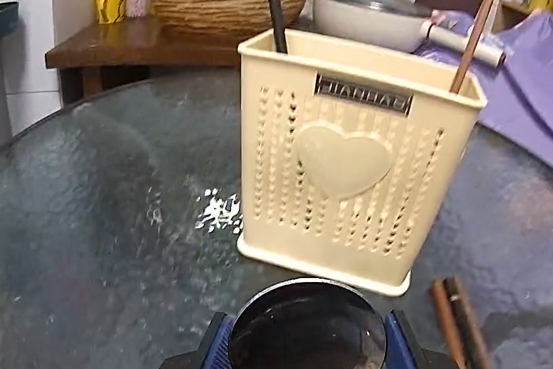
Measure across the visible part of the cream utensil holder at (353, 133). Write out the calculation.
Real span ≈ 12.9 cm
Edge pixels: (242, 133), (447, 188)
Span in the image = sqrt((447 - 242)^2 + (188 - 133)^2) = 212 px
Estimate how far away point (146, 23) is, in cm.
91.6
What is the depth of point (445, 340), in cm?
26.4
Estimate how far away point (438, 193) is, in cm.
23.5
